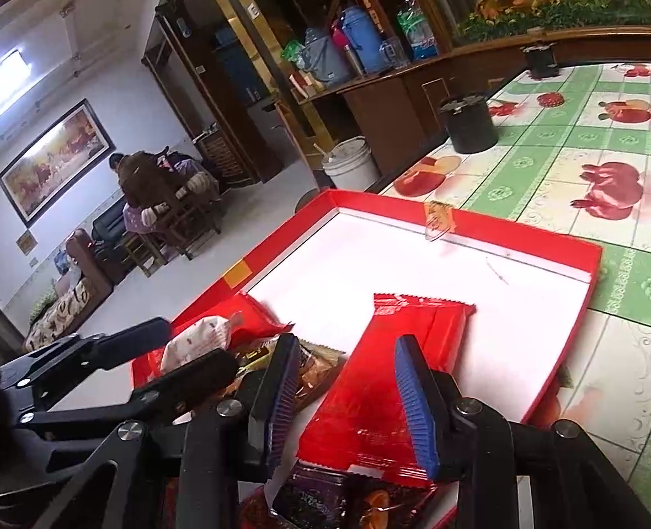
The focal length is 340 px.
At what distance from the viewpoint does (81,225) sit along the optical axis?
3.793 metres

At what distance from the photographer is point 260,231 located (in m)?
2.693

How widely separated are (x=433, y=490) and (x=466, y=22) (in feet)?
5.204

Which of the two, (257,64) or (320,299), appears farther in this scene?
(257,64)

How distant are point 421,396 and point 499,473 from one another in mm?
31

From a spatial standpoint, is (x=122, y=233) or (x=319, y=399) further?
(x=122, y=233)

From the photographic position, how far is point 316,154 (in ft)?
7.492

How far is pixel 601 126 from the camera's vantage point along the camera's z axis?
260 mm

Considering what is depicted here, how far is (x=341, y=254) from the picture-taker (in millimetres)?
296

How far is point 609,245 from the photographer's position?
16.5 centimetres

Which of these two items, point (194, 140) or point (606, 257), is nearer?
point (606, 257)

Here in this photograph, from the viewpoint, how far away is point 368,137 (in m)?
1.755

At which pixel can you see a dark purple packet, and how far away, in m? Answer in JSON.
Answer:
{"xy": [313, 500], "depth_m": 0.130}

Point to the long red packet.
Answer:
[390, 373]

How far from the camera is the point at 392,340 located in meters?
0.174

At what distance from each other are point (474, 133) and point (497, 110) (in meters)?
0.145

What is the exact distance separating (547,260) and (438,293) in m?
0.075

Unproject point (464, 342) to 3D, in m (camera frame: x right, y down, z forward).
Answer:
(0.077, 0.044, 0.175)

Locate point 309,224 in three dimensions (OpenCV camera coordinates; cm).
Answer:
(-1.6, -4.0, 34.0)
